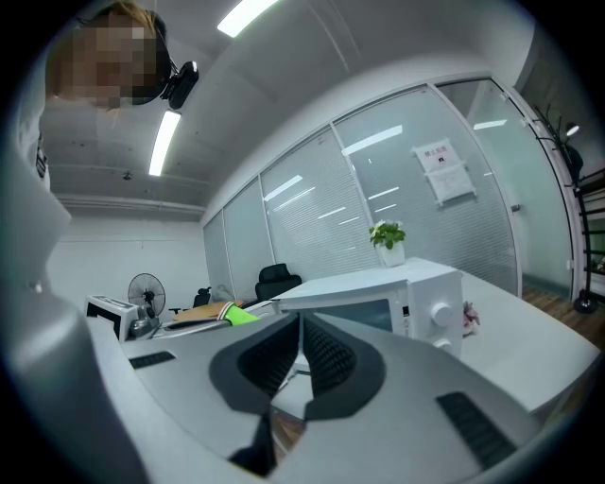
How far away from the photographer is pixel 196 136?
1.851 m

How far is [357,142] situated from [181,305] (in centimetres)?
381.7

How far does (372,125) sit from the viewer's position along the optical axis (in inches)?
39.30

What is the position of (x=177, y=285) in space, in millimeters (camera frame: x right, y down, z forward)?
(-2569, 865, 2223)

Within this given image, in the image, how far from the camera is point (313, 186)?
132.7 cm

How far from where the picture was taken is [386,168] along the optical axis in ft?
3.201

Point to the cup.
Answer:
(243, 318)

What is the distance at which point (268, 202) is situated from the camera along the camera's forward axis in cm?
165.4

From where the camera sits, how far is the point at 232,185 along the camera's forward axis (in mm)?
2125

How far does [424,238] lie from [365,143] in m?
0.934

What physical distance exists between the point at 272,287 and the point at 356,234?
3.027 ft

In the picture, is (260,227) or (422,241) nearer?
(422,241)

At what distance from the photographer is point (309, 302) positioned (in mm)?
337

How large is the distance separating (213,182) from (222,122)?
4.035 feet

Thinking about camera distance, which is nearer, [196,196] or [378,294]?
[378,294]

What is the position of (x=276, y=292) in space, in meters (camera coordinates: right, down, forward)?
(-0.276, 0.480, 1.316)

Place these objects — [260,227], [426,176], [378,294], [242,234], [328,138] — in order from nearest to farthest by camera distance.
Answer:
[378,294]
[426,176]
[328,138]
[260,227]
[242,234]

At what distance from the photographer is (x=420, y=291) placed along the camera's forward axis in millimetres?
203
